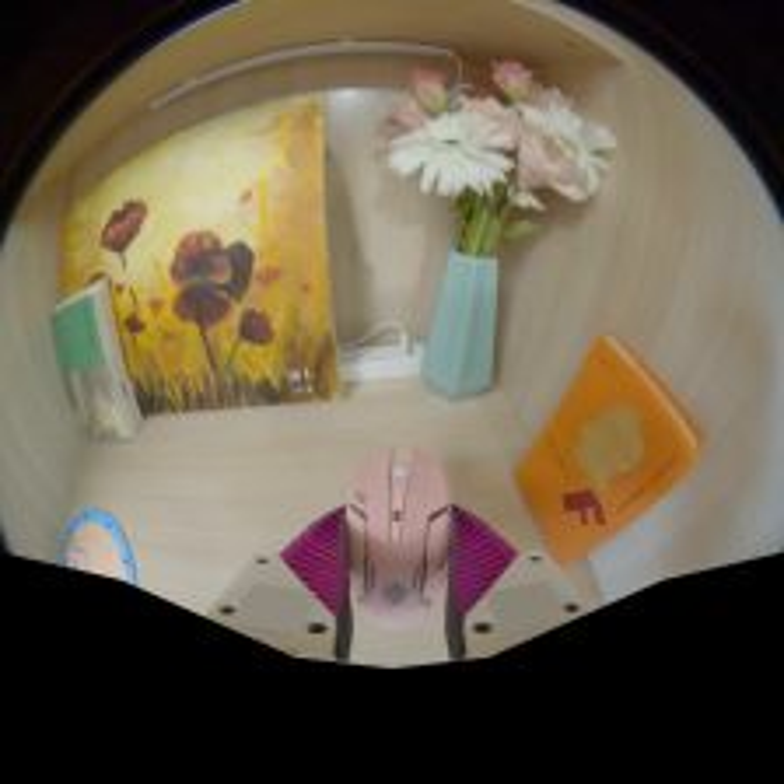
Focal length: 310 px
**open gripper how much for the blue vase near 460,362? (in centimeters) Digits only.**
7.4

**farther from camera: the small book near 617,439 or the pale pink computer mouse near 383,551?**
small book

